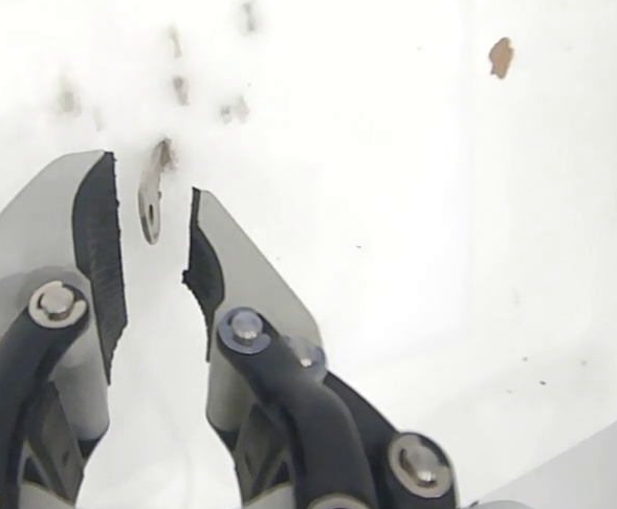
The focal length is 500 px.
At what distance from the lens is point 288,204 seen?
0.176 meters

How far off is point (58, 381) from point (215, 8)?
110 mm

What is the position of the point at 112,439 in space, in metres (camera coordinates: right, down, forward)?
(-0.071, 0.069, 0.180)

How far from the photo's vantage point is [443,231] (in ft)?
0.723

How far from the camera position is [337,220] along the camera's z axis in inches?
7.49

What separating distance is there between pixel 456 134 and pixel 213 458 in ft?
0.519

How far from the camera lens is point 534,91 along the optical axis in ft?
0.707

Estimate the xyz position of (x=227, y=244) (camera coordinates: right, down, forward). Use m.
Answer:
(-0.018, -0.002, 0.112)

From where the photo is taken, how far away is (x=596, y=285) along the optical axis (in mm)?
291

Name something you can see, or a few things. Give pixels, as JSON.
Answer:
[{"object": "key", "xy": [149, 198]}]

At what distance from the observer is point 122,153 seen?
13.8 cm

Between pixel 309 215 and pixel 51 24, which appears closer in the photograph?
pixel 51 24

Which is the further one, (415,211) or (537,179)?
(537,179)

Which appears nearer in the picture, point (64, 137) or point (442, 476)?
point (442, 476)

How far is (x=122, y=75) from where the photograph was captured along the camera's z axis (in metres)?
0.129

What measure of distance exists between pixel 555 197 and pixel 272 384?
0.671 ft

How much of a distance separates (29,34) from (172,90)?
0.140ft

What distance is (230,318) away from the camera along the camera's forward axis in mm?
92
